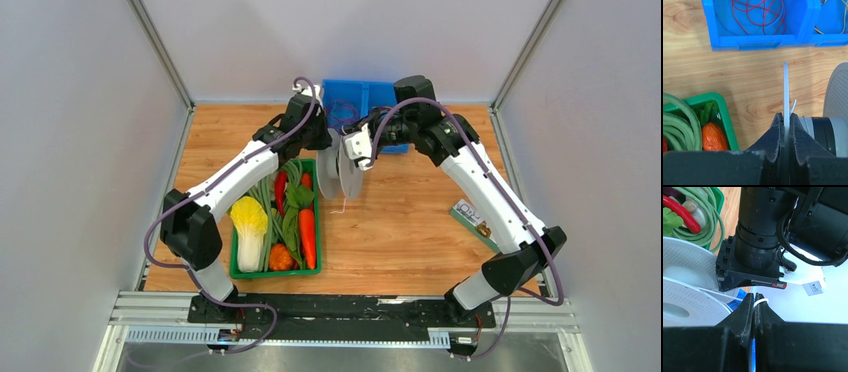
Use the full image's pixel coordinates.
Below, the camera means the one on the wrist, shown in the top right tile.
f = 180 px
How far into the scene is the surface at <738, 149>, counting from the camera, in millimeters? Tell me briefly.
The surface at <738, 149> appears at a camera distance of 284 millimeters.
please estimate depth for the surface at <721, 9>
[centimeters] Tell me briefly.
Seen from the camera, the surface at <721, 9> lies at a depth of 34.9 centimeters.
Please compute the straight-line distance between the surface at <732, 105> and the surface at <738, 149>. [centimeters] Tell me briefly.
The straight-line distance between the surface at <732, 105> and the surface at <738, 149> is 9.1 centimeters.
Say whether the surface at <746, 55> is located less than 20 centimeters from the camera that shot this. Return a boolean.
false
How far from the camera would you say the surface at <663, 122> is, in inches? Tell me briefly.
From where the picture was taken, the surface at <663, 122> is about 10.6 inches away.
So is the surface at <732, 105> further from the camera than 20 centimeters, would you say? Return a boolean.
true
